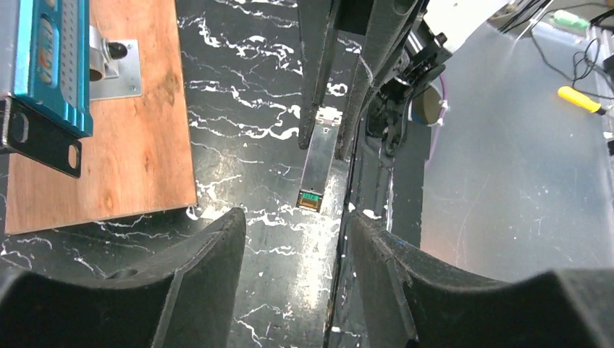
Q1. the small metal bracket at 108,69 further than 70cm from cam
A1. no

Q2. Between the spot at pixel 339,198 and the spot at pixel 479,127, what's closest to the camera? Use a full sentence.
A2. Of the spot at pixel 479,127 and the spot at pixel 339,198, the one nearer the lens is the spot at pixel 339,198.

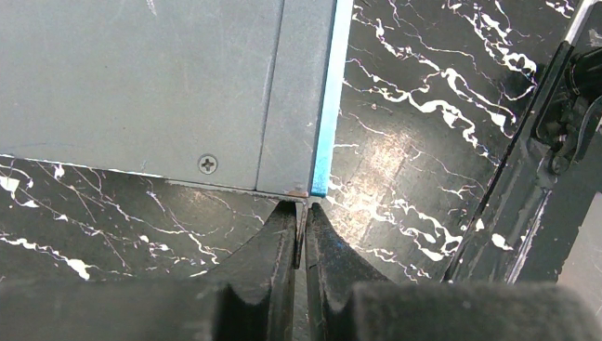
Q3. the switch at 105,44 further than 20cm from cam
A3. no

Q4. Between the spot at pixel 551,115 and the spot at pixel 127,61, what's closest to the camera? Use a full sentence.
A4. Of the spot at pixel 127,61 and the spot at pixel 551,115, the one nearer the lens is the spot at pixel 127,61.

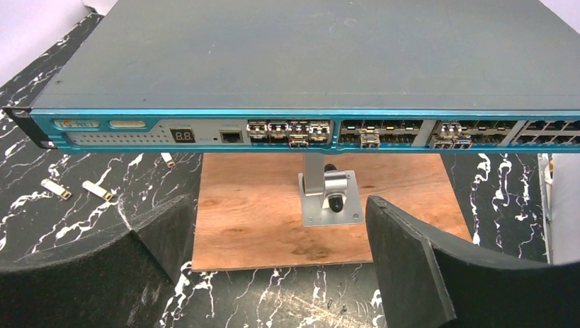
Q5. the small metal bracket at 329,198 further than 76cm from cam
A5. no

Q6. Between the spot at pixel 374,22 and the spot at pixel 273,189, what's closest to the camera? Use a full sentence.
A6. Of the spot at pixel 273,189 and the spot at pixel 374,22, the one nearer the lens is the spot at pixel 374,22.

